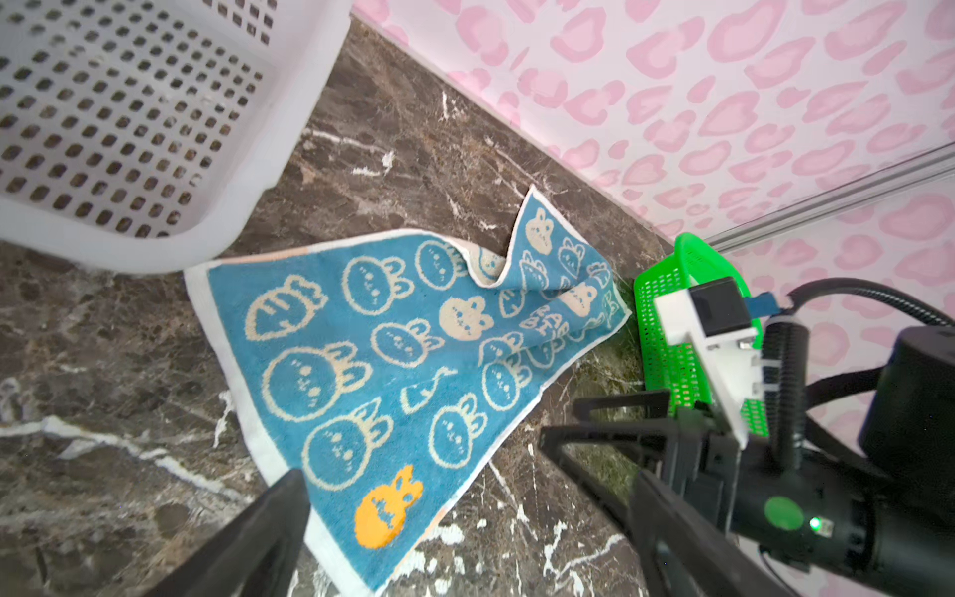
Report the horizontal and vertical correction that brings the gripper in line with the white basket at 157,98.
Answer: 22 centimeters to the left, then 10 centimeters up
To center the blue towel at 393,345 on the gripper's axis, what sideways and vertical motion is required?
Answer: 6 centimeters to the left, then 8 centimeters down
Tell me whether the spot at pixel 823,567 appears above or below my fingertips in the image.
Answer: below
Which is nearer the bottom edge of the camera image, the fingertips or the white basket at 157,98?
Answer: the fingertips
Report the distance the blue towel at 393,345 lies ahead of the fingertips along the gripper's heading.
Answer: approximately 19 centimeters
